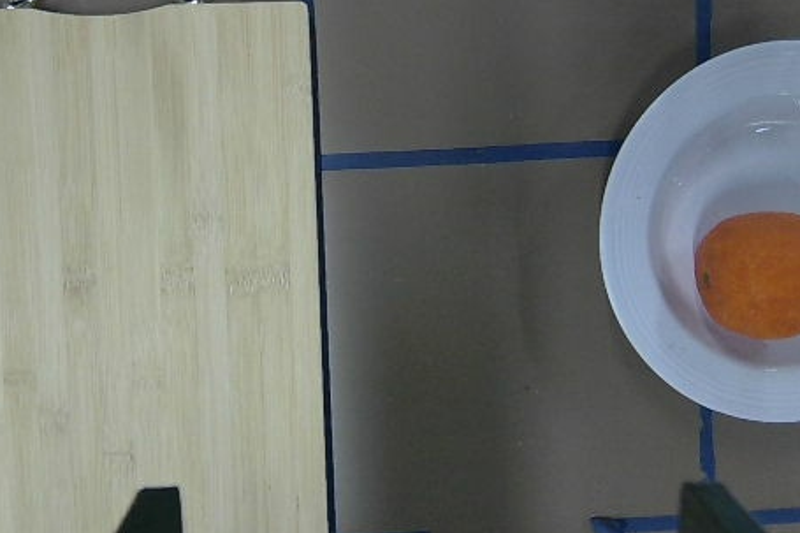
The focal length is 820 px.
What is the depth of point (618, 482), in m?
0.516
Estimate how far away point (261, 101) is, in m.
0.484
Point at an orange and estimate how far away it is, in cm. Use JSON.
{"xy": [767, 264], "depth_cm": 44.5}
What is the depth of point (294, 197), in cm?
48.8
